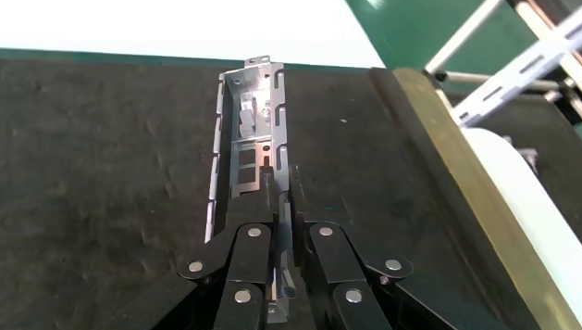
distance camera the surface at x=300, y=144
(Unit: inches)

11.1

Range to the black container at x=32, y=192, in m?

0.187

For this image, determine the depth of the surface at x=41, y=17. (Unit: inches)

11.9

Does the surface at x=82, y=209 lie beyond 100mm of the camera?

yes

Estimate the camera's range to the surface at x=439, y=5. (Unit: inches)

77.0

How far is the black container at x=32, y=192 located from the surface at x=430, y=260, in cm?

24.1

